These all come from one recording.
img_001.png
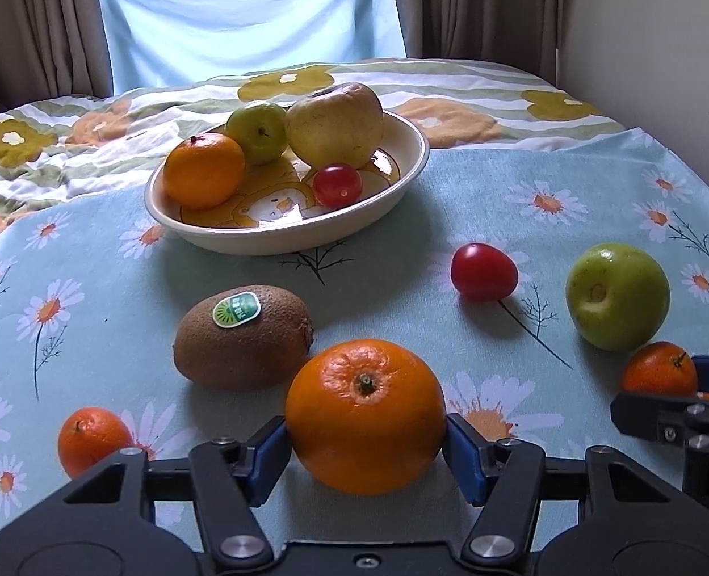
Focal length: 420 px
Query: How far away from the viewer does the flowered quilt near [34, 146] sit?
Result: It's roughly 942mm from the lens.
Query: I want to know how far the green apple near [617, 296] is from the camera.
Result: The depth is 164mm.
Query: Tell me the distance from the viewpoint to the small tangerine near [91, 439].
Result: That's 142mm.
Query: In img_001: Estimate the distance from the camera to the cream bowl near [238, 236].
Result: 216mm or so.
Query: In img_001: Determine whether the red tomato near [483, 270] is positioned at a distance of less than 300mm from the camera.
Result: yes
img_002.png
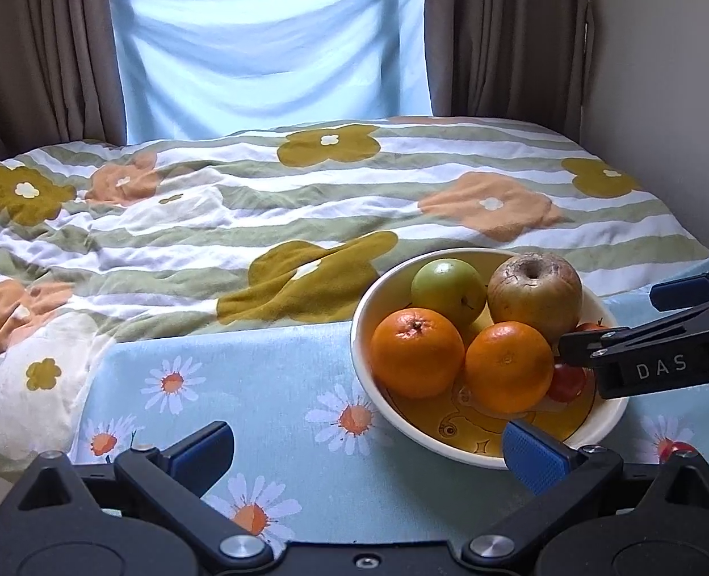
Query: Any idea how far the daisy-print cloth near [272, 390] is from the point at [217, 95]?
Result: It's about 1421mm.
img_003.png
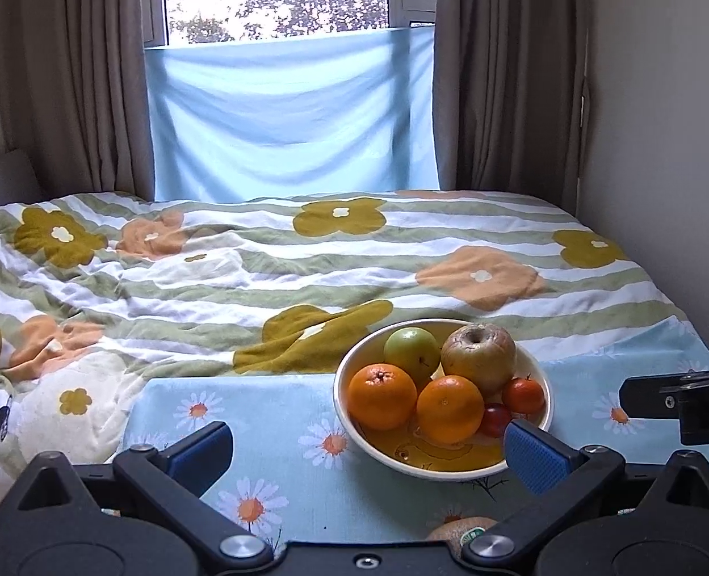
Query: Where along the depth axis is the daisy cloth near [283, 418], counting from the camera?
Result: The daisy cloth near [283, 418] sits about 388mm away.
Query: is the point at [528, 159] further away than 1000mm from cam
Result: yes
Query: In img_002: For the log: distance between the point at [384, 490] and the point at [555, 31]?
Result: Around 1549mm.
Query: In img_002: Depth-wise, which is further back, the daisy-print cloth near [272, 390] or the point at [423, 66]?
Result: Probably the point at [423, 66].
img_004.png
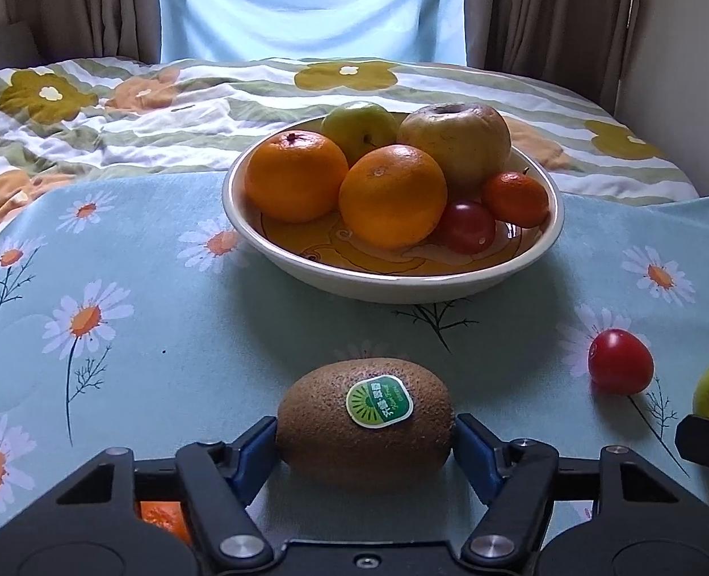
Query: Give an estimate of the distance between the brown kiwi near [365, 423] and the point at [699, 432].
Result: It's about 134mm.
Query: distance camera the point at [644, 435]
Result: It's 156mm away.
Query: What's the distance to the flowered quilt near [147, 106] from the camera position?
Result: Roughly 977mm.
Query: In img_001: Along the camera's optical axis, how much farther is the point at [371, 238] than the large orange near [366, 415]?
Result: By about 139mm.
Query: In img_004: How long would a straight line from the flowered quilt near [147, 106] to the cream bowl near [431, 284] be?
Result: Estimated: 1115mm.
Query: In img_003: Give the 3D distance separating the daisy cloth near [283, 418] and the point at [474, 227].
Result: Roughly 925mm in a straight line.
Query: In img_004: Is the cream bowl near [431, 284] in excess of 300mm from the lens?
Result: no
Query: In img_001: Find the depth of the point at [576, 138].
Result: Roughly 726mm from the viewpoint.
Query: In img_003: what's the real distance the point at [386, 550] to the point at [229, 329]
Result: approx 814mm
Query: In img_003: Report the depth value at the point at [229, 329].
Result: 830mm from the camera.
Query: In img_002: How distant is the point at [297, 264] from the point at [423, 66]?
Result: Roughly 1098mm.
